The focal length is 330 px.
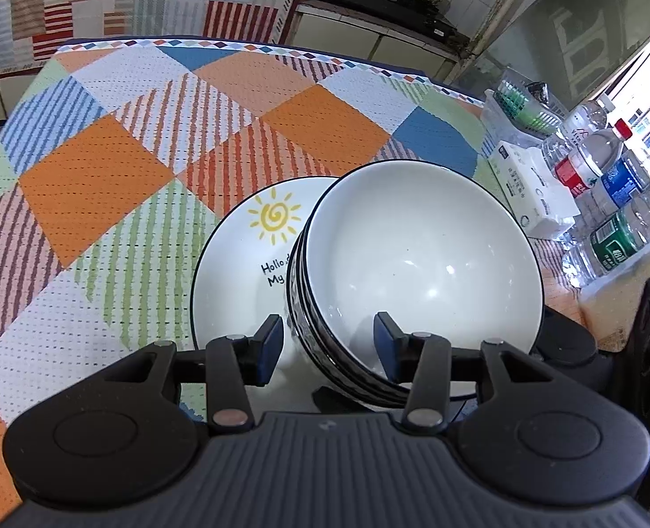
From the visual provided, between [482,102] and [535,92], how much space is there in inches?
4.93

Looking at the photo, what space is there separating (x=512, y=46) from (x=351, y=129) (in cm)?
186.8

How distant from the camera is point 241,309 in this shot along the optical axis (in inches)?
7.87

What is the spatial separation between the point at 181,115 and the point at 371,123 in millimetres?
231

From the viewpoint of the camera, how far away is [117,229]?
0.226 meters

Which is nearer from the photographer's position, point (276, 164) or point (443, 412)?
point (443, 412)

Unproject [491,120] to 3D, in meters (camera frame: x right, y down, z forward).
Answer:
(0.294, -0.249, 0.495)

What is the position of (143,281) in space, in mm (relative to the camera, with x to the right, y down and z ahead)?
(-132, 14, 217)

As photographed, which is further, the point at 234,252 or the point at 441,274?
the point at 234,252

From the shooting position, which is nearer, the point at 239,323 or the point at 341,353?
the point at 341,353

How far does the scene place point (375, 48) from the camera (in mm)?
1108

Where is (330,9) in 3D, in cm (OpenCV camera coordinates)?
(1.9, -90.9, 93.7)

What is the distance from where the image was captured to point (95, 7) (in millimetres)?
652

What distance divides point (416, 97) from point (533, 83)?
266 mm

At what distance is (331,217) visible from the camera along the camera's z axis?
0.473 ft

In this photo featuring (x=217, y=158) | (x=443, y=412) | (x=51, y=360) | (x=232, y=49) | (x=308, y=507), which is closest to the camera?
(x=308, y=507)

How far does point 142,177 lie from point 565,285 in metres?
0.528

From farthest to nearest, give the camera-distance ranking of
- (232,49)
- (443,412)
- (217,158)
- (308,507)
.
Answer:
(232,49) → (217,158) → (443,412) → (308,507)

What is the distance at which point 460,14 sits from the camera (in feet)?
3.706

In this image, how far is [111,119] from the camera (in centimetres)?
27.0

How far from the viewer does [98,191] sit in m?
0.234

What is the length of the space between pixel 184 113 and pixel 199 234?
15.4cm

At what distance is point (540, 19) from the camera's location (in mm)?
1177
